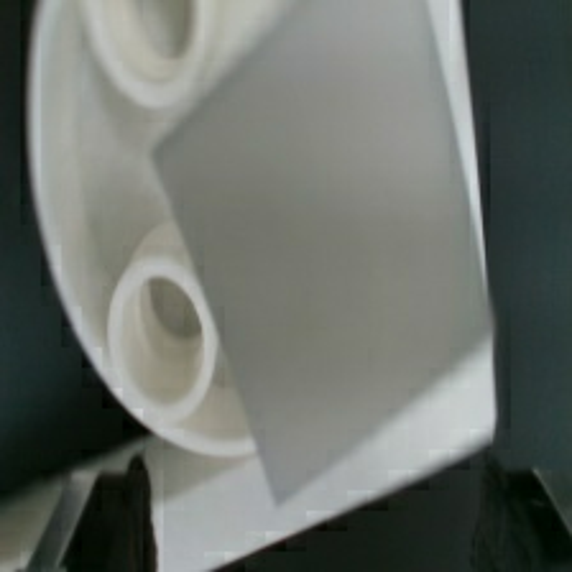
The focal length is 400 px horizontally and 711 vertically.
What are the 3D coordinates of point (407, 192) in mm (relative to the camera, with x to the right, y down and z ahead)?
(37, -16, 128)

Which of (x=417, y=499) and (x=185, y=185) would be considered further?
(x=417, y=499)

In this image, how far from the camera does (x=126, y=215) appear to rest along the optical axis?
0.443 feet

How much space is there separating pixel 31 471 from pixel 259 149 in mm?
124

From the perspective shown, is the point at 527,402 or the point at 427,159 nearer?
the point at 427,159

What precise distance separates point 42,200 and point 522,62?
0.500ft

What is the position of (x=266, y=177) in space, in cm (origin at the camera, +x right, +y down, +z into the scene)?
(-0.8, -1.9, 13.1)

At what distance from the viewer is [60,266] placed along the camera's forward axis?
0.392ft

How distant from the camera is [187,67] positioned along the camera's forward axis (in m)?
0.122

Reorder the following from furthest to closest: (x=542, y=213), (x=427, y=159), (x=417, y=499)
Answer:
(x=417, y=499), (x=542, y=213), (x=427, y=159)

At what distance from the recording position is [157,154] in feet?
0.434

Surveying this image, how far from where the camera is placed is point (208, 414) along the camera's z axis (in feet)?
0.447

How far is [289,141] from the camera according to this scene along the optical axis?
12.9cm

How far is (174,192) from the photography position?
0.134 m

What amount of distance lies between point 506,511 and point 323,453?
0.071 m

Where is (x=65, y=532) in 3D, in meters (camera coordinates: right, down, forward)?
(-0.038, 0.024, 0.068)

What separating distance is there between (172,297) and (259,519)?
0.175 feet

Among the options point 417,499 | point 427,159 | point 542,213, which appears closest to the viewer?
point 427,159

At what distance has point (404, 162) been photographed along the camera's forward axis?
0.126 metres

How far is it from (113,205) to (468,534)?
0.524 ft

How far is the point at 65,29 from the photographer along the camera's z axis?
0.363 ft

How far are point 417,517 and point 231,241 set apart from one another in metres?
0.105

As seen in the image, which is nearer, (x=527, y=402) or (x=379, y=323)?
(x=379, y=323)
